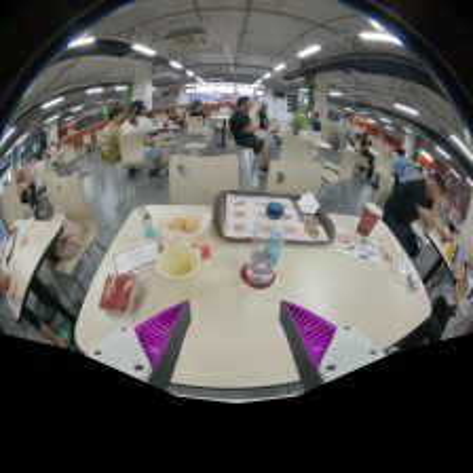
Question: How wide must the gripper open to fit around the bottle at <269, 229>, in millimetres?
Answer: 54 mm

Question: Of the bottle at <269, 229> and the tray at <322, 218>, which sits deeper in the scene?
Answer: The tray

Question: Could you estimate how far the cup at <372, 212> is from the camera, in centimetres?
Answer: 55.7 cm

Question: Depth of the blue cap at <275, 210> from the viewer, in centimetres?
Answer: 31.7 cm

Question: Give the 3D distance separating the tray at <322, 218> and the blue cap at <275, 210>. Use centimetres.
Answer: 42.8 cm

